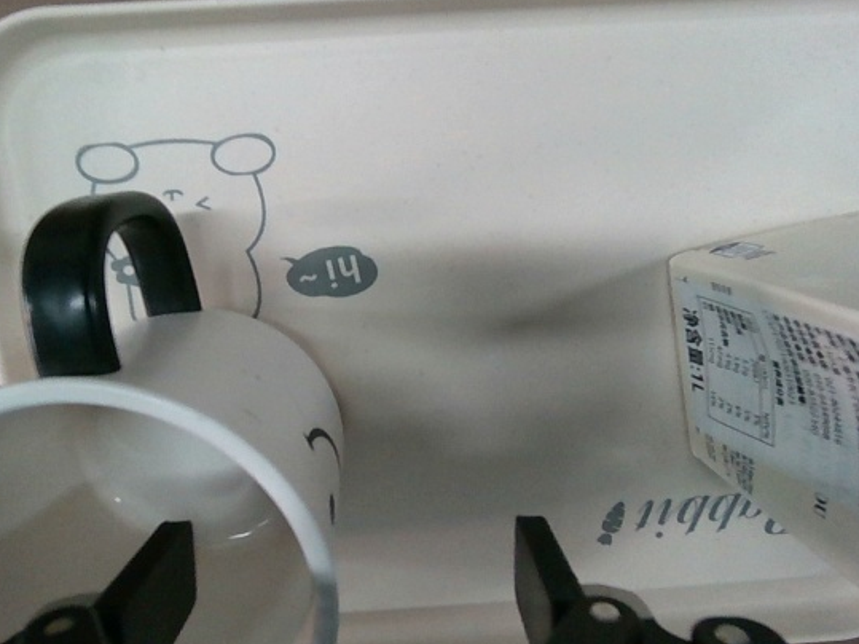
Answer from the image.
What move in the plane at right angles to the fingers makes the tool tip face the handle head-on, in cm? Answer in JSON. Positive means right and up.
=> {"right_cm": -5.5, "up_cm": 7.7}
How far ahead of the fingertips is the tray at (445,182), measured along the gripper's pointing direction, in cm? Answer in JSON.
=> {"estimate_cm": 3.3}
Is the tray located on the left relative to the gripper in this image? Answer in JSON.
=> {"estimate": false}
